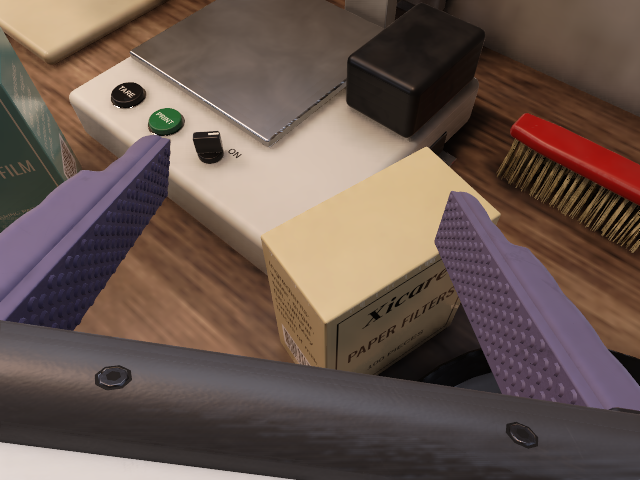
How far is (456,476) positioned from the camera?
0.218 ft

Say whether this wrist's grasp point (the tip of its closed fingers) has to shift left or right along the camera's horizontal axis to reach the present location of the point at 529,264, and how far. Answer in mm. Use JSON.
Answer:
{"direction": "right", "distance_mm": 68}

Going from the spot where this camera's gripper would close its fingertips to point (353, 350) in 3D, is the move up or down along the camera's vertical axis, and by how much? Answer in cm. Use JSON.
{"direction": "down", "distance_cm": 9.1}

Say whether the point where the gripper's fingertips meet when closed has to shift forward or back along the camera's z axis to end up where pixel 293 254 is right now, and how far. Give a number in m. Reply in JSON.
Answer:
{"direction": "forward", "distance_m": 0.092}

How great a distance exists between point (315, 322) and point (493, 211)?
0.13m

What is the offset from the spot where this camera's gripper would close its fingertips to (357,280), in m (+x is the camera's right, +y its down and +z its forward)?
(0.025, 0.042, 0.082)

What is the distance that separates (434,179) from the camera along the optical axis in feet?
1.08

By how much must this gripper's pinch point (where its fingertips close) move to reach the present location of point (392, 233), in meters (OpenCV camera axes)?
(0.048, 0.015, 0.099)

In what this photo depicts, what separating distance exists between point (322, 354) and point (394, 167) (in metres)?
0.13

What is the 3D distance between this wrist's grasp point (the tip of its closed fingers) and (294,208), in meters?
0.24

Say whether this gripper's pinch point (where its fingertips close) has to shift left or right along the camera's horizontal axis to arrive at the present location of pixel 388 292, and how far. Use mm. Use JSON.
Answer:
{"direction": "right", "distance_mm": 44}

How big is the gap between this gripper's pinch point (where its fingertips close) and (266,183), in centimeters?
25.8

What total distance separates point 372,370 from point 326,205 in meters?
0.15

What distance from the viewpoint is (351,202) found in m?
0.32

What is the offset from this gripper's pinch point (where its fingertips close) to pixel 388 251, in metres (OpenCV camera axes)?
(0.044, 0.026, 0.092)

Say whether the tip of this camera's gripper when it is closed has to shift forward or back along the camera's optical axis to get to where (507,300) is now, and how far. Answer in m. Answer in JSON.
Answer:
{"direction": "back", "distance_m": 0.066}

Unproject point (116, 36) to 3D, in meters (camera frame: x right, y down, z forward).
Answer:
(-0.270, -0.270, 0.685)

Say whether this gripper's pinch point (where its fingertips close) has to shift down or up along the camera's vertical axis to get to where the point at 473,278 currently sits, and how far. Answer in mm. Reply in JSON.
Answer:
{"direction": "down", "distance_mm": 31}

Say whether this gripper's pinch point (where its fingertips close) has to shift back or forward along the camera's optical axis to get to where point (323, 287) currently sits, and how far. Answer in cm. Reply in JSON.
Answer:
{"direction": "forward", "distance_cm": 7.9}

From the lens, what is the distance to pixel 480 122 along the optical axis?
23.04 inches
